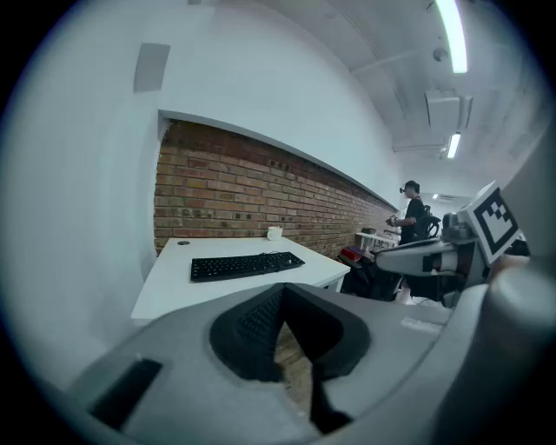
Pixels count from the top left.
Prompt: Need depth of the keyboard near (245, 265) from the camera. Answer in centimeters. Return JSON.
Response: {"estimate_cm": 46.6}

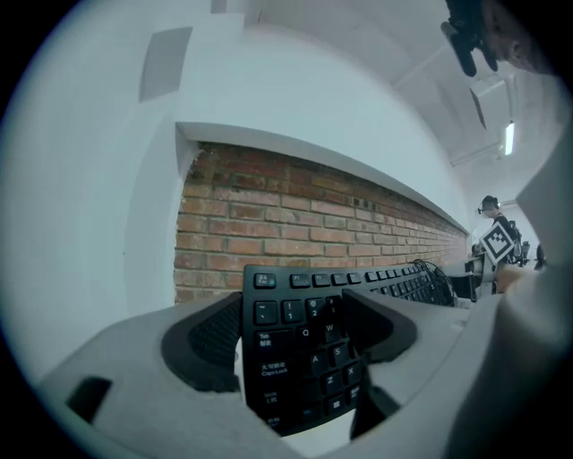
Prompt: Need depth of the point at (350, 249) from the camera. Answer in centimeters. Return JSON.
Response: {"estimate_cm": 56.7}

